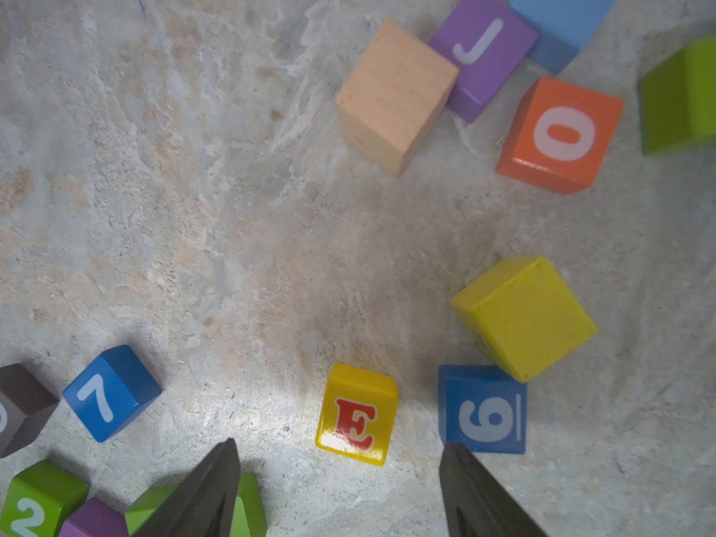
Q1. Judging by the camera image, is 'the gripper is not to the left of the block near (567, 118)' true or false?
A1. False

Q2. In the camera view, is neither 'the gripper is left of the block near (567, 118)' nor 'the block near (567, 118) is right of the gripper' false?
A2. Yes

